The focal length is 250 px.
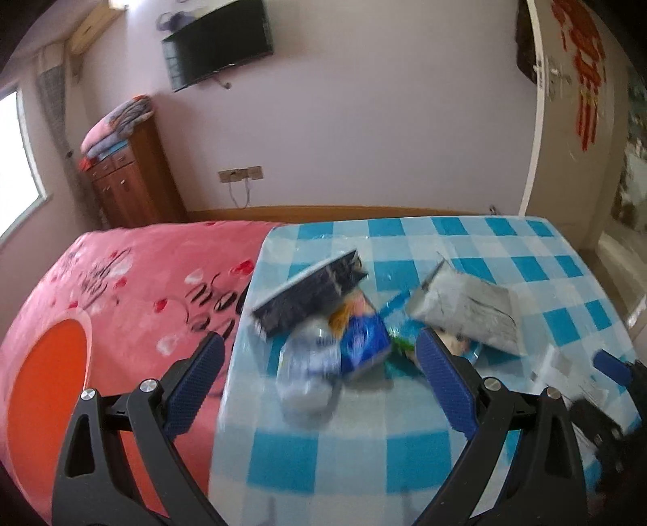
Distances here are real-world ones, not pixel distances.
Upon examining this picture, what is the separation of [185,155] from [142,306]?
1.450 metres

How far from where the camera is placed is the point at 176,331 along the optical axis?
413 mm

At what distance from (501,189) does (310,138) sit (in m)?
1.174

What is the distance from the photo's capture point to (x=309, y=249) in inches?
14.04

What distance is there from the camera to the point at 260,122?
1244 mm

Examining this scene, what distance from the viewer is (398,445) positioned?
6.09 inches

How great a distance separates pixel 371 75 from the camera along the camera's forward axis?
949mm

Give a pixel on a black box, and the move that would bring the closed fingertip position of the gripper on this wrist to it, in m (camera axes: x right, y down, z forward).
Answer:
[307,291], offset (-0.011, -0.009, 0.104)

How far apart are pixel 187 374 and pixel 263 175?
1.568 meters

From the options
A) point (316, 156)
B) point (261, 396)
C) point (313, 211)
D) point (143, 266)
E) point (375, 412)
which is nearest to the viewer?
point (375, 412)

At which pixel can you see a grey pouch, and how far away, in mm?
[465, 308], 198 mm

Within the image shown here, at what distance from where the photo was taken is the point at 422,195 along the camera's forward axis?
133.3 cm

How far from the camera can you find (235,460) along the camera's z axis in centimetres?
15.3

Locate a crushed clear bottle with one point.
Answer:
(307, 368)

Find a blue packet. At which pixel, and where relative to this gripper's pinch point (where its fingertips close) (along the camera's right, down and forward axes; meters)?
(364, 344), offset (0.038, 0.033, 0.071)

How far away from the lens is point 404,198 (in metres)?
1.379

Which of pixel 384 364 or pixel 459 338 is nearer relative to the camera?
pixel 459 338

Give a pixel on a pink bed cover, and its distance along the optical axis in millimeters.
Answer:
[142, 283], 523 millimeters

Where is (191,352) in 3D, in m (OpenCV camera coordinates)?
(-0.226, 0.154, 0.377)

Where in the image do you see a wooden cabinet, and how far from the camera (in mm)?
(130, 182), 1362 mm

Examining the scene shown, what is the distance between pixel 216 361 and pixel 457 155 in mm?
1440

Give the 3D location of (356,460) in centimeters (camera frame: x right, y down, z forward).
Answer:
(2.9, 15.5, 15.1)

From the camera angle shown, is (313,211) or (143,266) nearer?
(143,266)
